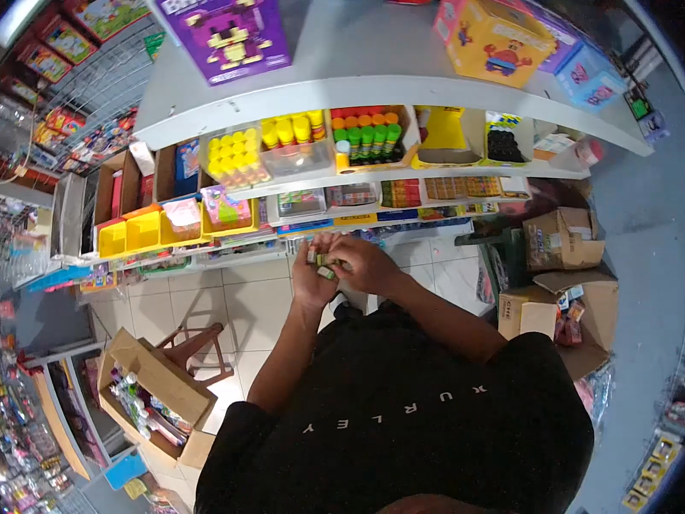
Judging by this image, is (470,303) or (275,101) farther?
(470,303)

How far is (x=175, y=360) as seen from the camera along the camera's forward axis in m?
0.934

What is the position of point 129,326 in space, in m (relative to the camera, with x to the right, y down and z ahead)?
(-1.518, 0.492, 1.380)

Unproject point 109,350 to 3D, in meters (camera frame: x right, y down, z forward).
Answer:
(-0.894, 0.361, 0.672)

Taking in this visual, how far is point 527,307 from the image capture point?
685 millimetres

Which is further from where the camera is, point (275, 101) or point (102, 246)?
point (102, 246)

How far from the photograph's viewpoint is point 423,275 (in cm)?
142.7

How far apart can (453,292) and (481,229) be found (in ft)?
1.297

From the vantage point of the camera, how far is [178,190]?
2.447 feet

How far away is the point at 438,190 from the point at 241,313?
1.206 meters

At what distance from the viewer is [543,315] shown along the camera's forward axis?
24.81 inches

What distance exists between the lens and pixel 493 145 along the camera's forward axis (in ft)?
1.469

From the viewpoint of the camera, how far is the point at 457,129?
0.433 metres

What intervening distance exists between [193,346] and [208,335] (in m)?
0.235

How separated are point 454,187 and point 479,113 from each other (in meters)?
0.365

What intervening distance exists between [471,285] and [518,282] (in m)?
0.492

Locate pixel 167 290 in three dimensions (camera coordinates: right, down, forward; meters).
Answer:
(-1.098, 0.208, 1.386)

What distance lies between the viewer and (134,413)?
0.640 metres

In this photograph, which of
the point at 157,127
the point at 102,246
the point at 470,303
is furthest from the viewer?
the point at 470,303

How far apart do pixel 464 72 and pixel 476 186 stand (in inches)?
24.88

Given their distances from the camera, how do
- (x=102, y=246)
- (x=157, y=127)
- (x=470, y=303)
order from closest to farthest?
1. (x=157, y=127)
2. (x=102, y=246)
3. (x=470, y=303)

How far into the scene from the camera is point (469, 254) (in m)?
1.461
